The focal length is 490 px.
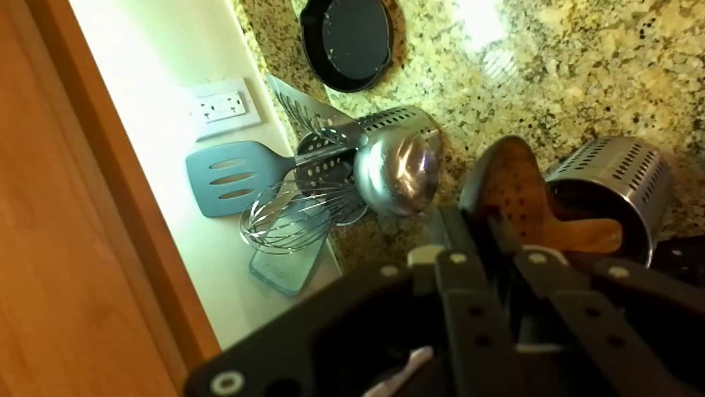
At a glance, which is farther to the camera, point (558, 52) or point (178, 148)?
point (178, 148)

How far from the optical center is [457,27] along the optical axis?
61.9 cm

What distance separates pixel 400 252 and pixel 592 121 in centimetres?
35.3

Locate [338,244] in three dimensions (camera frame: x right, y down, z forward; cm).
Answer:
(-2.0, 6.7, 72.9)

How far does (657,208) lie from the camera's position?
0.431 meters

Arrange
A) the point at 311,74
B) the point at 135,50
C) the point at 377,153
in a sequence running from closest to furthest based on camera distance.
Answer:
the point at 377,153 → the point at 135,50 → the point at 311,74

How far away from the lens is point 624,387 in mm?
73

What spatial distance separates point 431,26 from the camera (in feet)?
2.102

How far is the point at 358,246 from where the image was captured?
2.478 feet

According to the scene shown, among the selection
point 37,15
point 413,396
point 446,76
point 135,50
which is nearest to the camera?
point 413,396

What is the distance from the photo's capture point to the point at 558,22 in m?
0.544

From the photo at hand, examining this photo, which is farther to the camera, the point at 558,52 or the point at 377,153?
the point at 558,52

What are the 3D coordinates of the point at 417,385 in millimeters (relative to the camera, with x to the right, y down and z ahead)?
(11, 33, 86)

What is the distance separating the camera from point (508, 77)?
0.598 metres

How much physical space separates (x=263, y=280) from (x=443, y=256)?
51.4cm

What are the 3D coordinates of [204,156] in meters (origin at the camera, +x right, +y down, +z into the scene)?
(-0.175, -0.049, 0.595)

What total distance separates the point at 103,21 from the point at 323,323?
1.964ft

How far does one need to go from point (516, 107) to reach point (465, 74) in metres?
0.079

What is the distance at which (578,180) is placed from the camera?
40.9cm

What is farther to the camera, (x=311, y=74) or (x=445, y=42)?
(x=311, y=74)

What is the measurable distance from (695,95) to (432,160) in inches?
11.08

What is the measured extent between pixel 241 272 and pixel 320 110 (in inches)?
10.63

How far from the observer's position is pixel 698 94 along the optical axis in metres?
0.483
